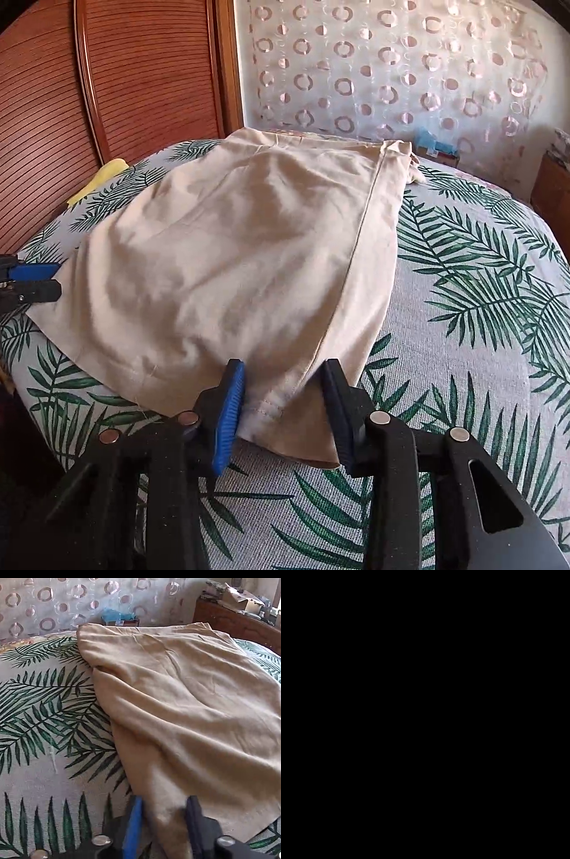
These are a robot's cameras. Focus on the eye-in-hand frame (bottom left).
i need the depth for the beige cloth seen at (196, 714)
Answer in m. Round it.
It's 0.16m away.

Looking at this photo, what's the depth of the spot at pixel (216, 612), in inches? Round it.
69in from the camera.

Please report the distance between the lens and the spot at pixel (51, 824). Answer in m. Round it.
0.11m or so.

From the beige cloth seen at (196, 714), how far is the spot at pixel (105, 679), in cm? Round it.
Roughly 9cm in a straight line.

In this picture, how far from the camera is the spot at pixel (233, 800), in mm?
119mm, roughly.

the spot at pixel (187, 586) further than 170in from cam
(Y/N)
N

